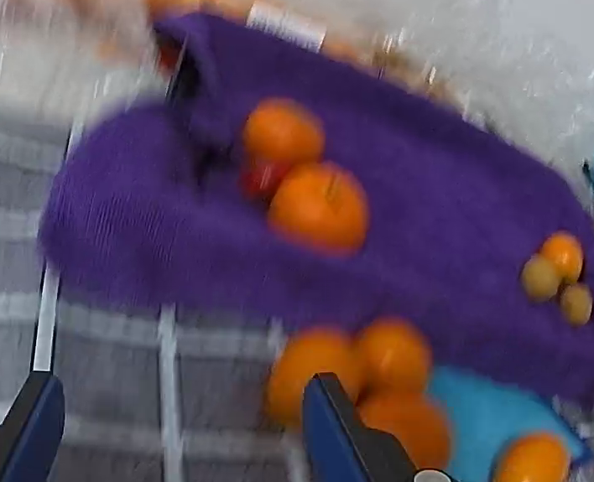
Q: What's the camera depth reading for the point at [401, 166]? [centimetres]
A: 33.1
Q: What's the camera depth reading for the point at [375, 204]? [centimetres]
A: 28.1
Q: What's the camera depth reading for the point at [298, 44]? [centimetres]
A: 32.4
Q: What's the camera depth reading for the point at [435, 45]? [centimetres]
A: 42.0
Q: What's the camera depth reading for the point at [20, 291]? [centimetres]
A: 15.2
